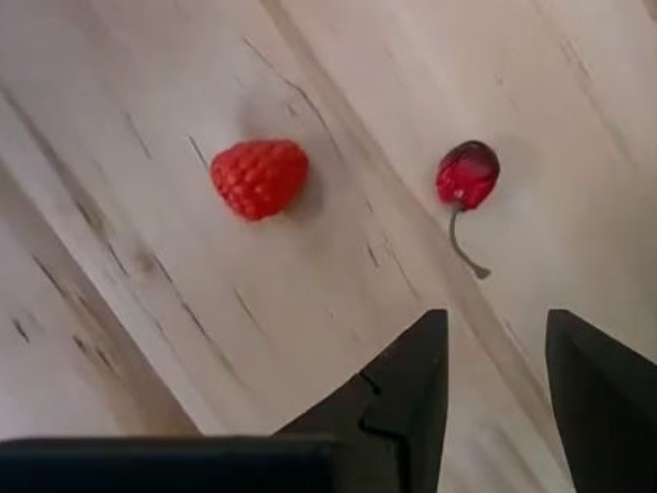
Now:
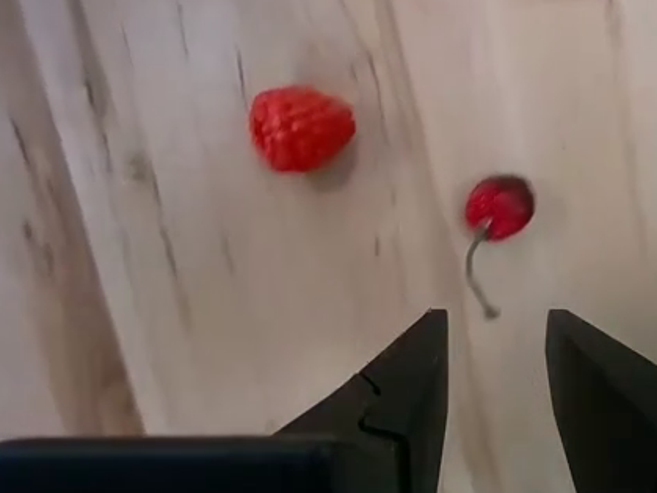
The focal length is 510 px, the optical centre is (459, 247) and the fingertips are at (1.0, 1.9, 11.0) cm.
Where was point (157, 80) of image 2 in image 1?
[133, 184]
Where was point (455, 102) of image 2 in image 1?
[392, 100]
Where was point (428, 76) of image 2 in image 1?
[359, 86]
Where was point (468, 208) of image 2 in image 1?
[438, 189]
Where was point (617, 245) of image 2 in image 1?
[598, 166]
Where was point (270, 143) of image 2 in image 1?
[235, 200]
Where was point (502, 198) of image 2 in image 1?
[463, 168]
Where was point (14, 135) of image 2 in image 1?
[45, 274]
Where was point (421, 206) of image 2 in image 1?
[397, 203]
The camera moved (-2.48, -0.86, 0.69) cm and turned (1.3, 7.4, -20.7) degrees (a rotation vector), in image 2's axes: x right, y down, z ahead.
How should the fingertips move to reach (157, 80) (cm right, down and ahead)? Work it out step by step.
In image 1: (133, 184)
Lens distortion: small
Without the rotation = (133, 184) rotated by (-1.3, -7.4, 20.7) degrees = (82, 57)
Parallax in x = 82 − 157 = -75 px
Pixels from centre = 82 − 459 = -377 px
Depth = (focal length × move right − pixels from centre × move ahead) / parallax = (510 × (-2.48) − (-377) × 0.69) / (-75) = (-1264.8 − (-260.13)) / (-75) = -1004.67 / (-75) = 13.4 cm
Right of the camera = (x − centre x) × depth / focal length = (157 − 459) × 13.4 / 510 = -7.9 cm
Down from the camera = (y − centre y) × depth / focal length = (80 − 247) × 13.4 / 510 = -4.4 cm
From the fingertips = (right, down, depth) − fingertips = (-7.9, -4.4, 13.4) − (1.0, 1.9, 11.0) = (-8.9, -6.3, 2.4) cm
Is that point where the fingertips would close? no
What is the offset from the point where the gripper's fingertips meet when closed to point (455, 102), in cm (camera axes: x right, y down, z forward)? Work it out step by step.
In image 1: (392, 100)
Lens distortion: small
Without the rotation = (392, 100) rotated by (-1.3, -7.4, 20.7) degrees = (381, 83)
Parallax in x = 381 − 455 = -74 px
Pixels from centre = 381 − 459 = -78 px
Depth = (focal length × move right − pixels from centre × move ahead) / parallax = (510 × (-2.48) − (-78) × 0.69) / (-74) = (-1264.8 − (-53.82)) / (-74) = -1210.98 / (-74) = 16.4 cm
Right of the camera = (x − centre x) × depth / focal length = (455 − 459) × 16.4 / 510 = -0.1 cm
Down from the camera = (y − centre y) × depth / focal length = (102 − 247) × 16.4 / 510 = -4.7 cm
From the fingertips = (right, down, depth) − fingertips = (-0.1, -4.7, 16.4) − (1.0, 1.9, 11.0) = (-1.1, -6.6, 5.4) cm
Is that point where the fingertips would close? no
